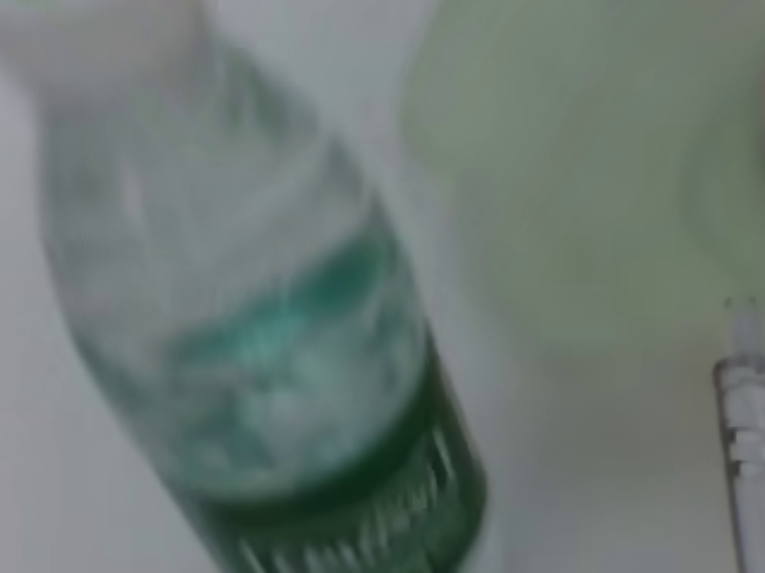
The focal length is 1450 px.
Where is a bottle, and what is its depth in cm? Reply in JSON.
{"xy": [226, 262], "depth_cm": 23.5}
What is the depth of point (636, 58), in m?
0.421
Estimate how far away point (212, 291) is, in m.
0.236
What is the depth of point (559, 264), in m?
0.377
